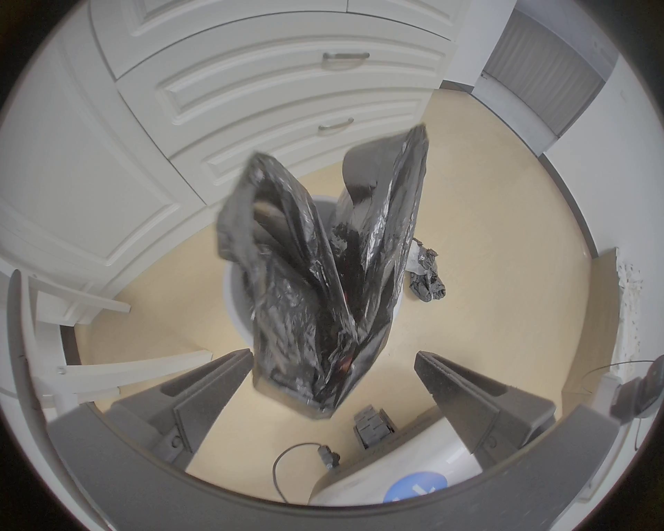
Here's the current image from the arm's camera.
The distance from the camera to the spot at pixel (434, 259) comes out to 40.8 centimeters.
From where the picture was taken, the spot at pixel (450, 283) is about 47.7 centimeters away.
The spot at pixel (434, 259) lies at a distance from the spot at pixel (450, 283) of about 14.1 centimeters.
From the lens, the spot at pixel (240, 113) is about 25.3 centimeters away.
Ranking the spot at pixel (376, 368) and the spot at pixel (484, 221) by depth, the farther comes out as the spot at pixel (484, 221).
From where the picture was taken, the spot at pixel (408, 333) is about 43.1 centimeters away.
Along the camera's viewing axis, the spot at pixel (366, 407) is 33.9 centimeters out.
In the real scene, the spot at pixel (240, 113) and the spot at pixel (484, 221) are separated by 84.8 centimeters, point to point.
